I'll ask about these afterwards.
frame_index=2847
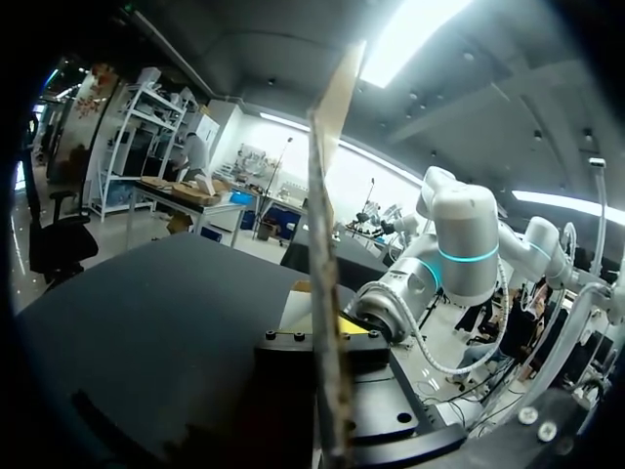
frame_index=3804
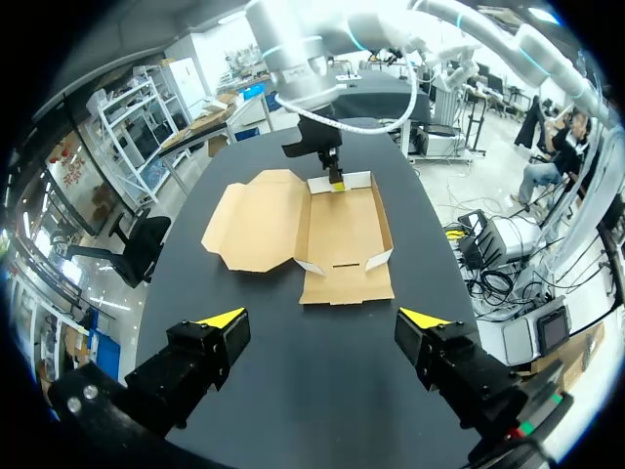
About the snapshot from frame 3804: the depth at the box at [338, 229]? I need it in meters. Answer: Looks like 0.39 m.
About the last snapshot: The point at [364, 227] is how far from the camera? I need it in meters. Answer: Looks like 0.39 m.
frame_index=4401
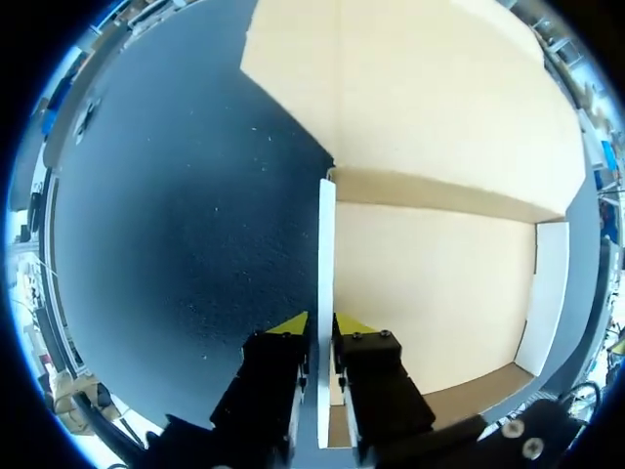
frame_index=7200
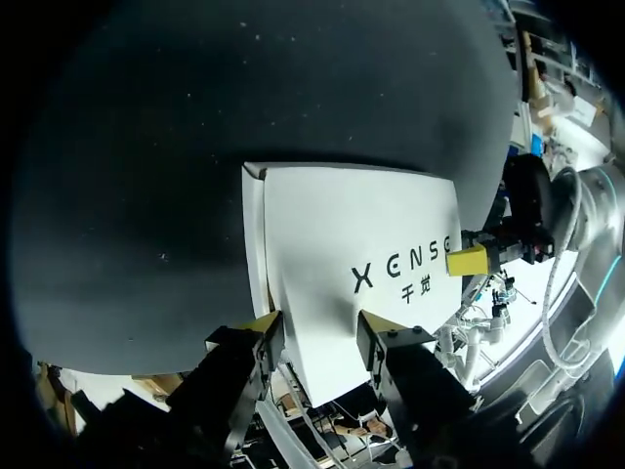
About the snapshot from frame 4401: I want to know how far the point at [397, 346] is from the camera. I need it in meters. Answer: Maybe 0.07 m.
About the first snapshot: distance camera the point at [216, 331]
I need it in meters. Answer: About 0.29 m from the camera.
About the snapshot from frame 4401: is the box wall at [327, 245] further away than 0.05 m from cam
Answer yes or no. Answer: Yes.
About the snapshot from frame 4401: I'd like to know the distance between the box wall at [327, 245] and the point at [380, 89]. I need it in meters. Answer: They're about 0.12 m apart.
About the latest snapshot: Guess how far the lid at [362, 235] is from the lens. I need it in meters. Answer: About 0.12 m.
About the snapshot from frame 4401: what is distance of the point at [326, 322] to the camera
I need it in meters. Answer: It's roughly 0.09 m from the lens.
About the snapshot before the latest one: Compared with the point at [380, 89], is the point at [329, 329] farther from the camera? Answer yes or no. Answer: No.
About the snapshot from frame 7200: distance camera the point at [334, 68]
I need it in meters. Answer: It's about 0.10 m away.
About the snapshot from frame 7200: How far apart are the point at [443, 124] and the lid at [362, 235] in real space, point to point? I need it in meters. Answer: Estimated: 0.19 m.
